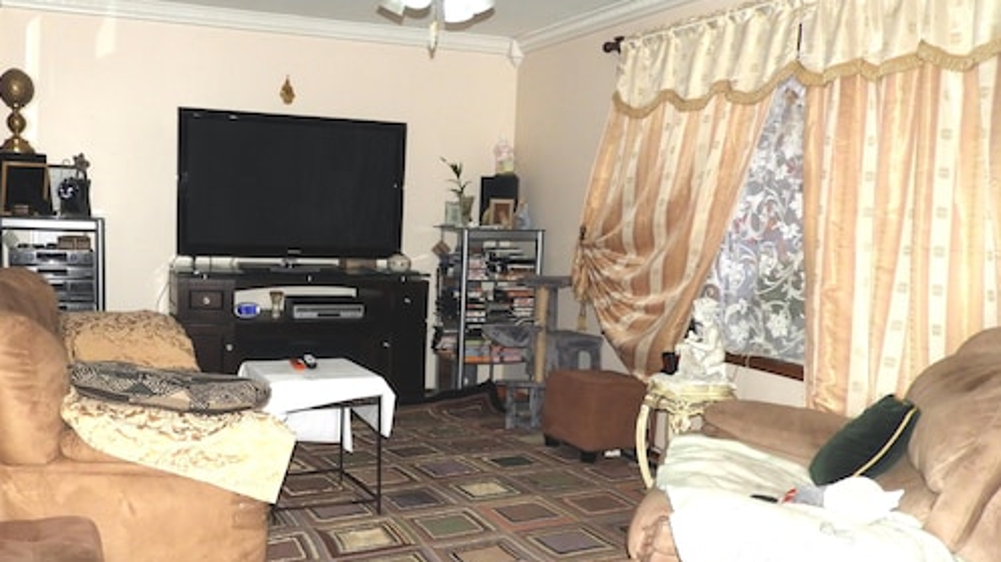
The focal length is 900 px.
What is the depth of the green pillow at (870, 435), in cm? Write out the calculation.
Edges: (816, 485), (918, 408)
True size ≈ 39.4 cm
Apparent size = √((918 - 816)² + (485 - 408)²) = 128 px
Depth = focal length · true size / apparent size = 900 · 39.4 / 128 = 277.0 cm
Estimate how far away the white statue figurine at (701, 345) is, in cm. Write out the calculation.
Edges: (703, 295), (701, 382)
True size ≈ 38.2 cm
Apparent size = √((703 - 701)² + (382 - 295)²) = 87 px
Depth = focal length · true size / apparent size = 900 · 38.2 / 87 = 395.2 cm
